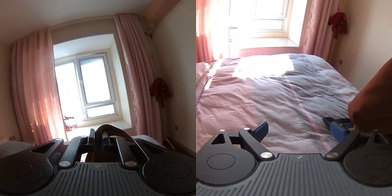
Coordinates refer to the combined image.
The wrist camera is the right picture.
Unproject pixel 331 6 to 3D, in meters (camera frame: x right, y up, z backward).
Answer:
(0.562, 1.420, -1.261)

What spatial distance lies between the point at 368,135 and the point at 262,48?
1.68 meters

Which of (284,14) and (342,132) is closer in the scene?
(342,132)

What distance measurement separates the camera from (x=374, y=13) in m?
0.95

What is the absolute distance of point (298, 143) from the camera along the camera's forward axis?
1.528 ft

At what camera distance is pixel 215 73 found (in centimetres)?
76.6

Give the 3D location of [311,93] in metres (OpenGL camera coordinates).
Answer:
(0.116, 0.031, -0.739)

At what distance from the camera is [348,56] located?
1.68m

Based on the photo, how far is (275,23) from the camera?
1.96 m

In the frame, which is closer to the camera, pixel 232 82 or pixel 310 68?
pixel 232 82

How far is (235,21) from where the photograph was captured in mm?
1523

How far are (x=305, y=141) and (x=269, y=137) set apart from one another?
157 millimetres

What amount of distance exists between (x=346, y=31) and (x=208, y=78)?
6.458ft

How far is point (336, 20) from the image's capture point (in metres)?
1.36

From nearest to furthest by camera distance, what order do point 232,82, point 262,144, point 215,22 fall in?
point 262,144 → point 232,82 → point 215,22

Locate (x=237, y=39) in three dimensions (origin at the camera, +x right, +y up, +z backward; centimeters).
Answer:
(-106.3, 107.0, -173.0)

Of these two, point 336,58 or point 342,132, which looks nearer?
point 342,132

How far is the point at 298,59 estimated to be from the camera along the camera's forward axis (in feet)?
3.55

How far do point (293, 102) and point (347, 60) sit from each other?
1551 millimetres

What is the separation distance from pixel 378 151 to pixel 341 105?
0.67 metres

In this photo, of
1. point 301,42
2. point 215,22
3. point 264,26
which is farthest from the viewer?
point 264,26

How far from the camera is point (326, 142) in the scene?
1.581 ft

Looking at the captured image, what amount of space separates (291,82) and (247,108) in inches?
13.89
